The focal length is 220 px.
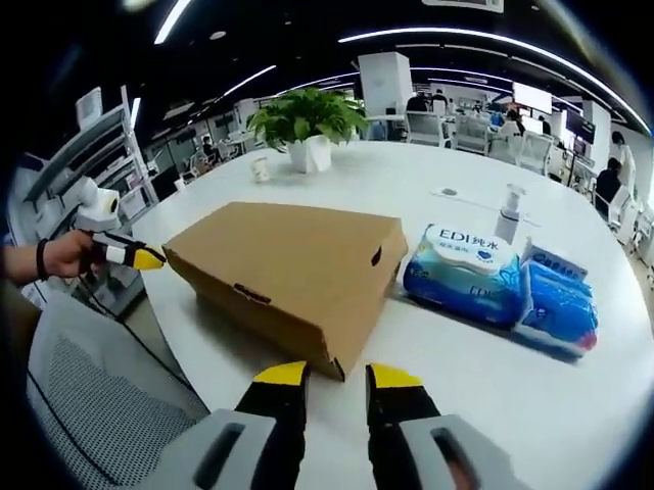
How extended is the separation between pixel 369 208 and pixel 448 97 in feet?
20.556

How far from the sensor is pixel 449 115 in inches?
81.04

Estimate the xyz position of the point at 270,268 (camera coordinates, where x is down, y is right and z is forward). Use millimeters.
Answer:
(5, -50, 158)

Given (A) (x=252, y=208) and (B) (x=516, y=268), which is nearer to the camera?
(B) (x=516, y=268)

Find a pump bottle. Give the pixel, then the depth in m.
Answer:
(508, 213), 0.211 m

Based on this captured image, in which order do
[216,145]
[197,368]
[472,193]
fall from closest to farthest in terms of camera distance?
[197,368]
[472,193]
[216,145]

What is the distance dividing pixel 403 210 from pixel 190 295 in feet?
1.414

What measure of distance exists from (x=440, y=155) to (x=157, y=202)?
2118mm

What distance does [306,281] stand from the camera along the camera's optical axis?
14.2 cm

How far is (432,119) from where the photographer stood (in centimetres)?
194.5

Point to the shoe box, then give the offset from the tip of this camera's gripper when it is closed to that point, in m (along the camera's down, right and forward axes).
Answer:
(290, 272), offset (-0.049, -0.044, 0.024)

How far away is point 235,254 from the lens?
18.1 centimetres

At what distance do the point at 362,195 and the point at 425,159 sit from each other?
40.8 centimetres

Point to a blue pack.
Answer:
(557, 305)

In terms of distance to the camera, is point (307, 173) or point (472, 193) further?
point (307, 173)

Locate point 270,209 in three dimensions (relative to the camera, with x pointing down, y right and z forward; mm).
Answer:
(-66, -83, 253)

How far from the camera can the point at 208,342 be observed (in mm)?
235

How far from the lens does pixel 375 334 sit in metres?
0.219

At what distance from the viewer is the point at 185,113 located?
148.16 inches

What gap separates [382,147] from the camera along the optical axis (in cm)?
90.8
